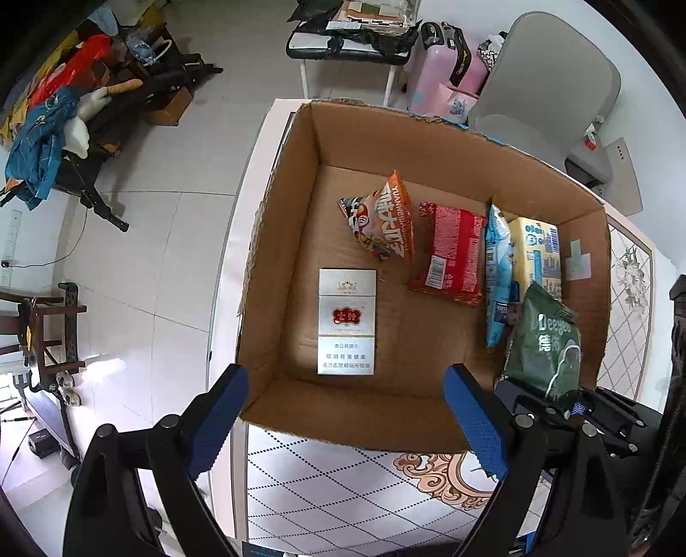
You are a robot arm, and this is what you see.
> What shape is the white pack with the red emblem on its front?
Upright rectangle
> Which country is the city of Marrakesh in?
Morocco
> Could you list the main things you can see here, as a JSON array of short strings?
["cardboard box", "white pack with a red emblem", "orange snack bag", "red packet", "blue packet", "yellow packet", "green bag", "patterned tabletop", "grey chair", "pink suitcase", "pile of clothes"]
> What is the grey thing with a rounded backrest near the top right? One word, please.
Chair
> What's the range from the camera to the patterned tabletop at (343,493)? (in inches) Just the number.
10.3
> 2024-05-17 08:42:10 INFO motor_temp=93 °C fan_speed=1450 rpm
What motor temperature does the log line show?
93 °C
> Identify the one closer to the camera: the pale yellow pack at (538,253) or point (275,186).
point (275,186)
